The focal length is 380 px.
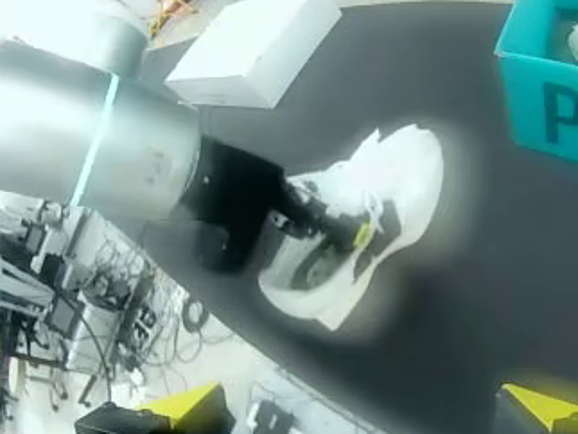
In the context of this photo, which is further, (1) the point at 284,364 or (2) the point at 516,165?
(1) the point at 284,364

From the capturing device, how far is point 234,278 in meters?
0.60

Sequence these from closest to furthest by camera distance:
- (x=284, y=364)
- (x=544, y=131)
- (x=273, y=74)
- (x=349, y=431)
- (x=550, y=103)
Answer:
(x=550, y=103) → (x=544, y=131) → (x=284, y=364) → (x=273, y=74) → (x=349, y=431)

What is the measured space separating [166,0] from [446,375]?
5.58 metres

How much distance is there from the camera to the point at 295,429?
3.595 ft

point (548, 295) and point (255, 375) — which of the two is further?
point (255, 375)

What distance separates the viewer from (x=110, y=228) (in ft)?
8.45

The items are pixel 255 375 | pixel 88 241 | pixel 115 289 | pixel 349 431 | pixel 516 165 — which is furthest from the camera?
pixel 88 241

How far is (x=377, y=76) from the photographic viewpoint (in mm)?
615

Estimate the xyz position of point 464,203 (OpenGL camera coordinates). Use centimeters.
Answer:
(21.2, 1.9, -42.9)

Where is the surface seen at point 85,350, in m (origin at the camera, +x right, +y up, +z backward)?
(-1.223, -0.718, -1.883)

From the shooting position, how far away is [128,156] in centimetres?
23.5

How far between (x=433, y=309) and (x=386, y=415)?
0.14 metres

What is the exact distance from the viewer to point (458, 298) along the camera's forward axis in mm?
385

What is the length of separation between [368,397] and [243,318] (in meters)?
0.24

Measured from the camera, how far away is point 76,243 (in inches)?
121.99

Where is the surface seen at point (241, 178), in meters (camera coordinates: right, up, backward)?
(-0.039, 0.031, -0.304)

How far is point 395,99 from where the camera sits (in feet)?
1.86

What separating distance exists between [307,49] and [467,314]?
24.11 inches

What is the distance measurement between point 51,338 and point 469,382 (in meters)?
2.36

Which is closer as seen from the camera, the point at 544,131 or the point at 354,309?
the point at 544,131

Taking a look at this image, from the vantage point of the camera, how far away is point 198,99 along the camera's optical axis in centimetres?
92.0

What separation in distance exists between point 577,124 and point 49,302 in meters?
2.49
